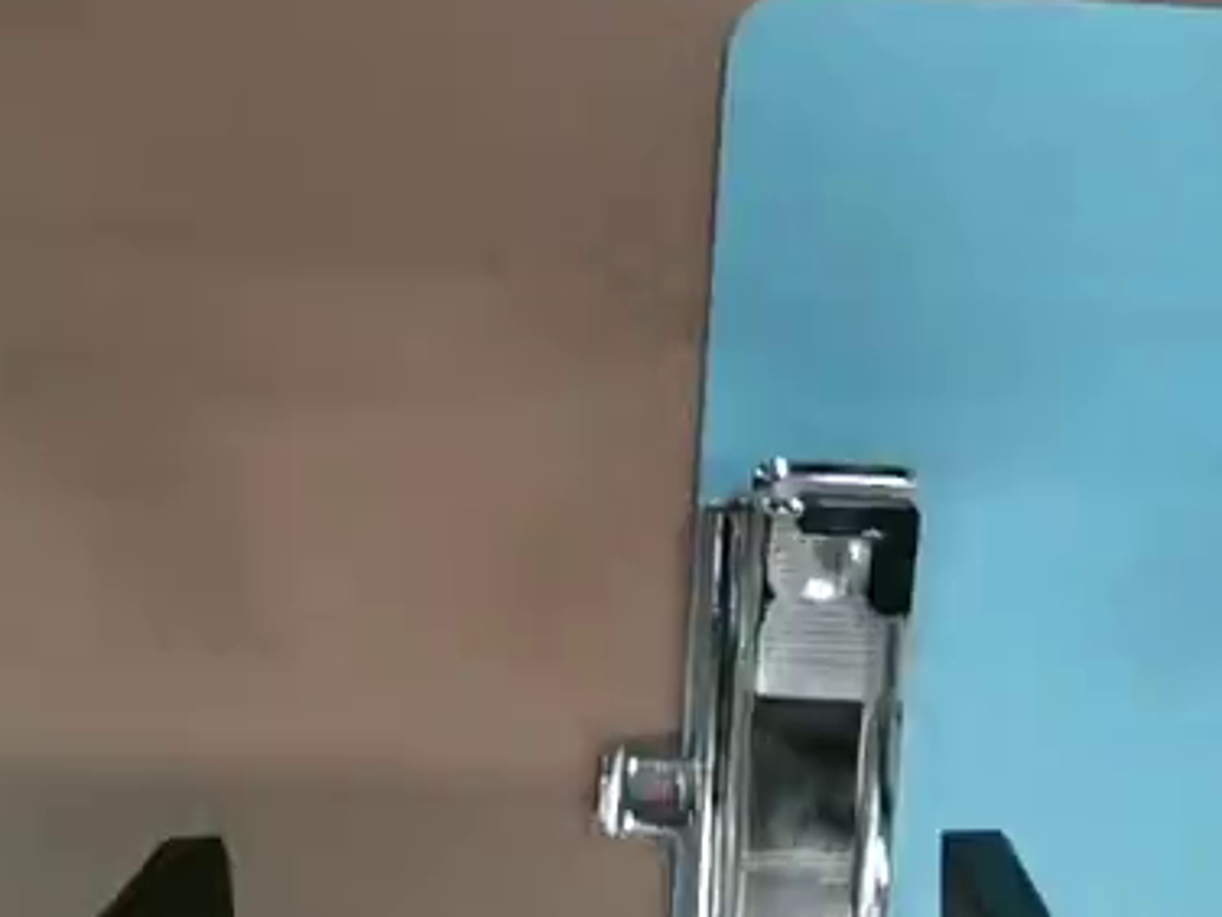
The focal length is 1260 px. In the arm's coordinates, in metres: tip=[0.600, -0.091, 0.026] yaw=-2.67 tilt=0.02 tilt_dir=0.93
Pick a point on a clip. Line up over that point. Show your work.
Clip: pixel (801, 791)
Where the gripper would land: (608, 785)
Gap right in the image ≈ 0.026 m
Gap up in the image ≈ 0.000 m
Image right, in the arm's axes = (cos(yaw), sin(yaw)) = (cos(-2.67), sin(-2.67)) = (-0.891, -0.454)
Image up, in the arm's axes = (-sin(yaw), cos(yaw)) = (0.454, -0.891)
Move = gap right · image right + gap up · image up = 0.026 · (-0.891, -0.454) + 0.000 · (0.454, -0.891) = (-0.023, -0.012) m
New position = tip + move = (0.600, -0.091) + (-0.023, -0.012) = (0.577, -0.103) m
Distance to move = √((-0.023)² + (-0.012)²) = 0.026 m
Lined up before the move (within 0.02 m)? 0.026 ≥ 0.02, so no
